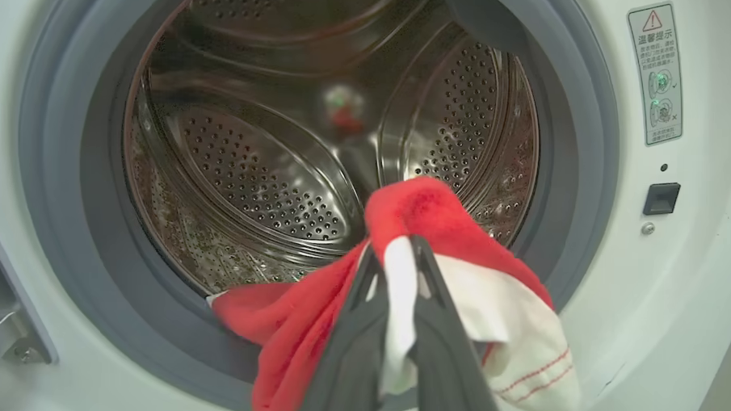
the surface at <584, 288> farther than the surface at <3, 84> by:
0.076 m
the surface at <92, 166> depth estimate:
0.219 m
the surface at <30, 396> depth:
0.261 m
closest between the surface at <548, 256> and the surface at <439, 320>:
the surface at <439, 320>
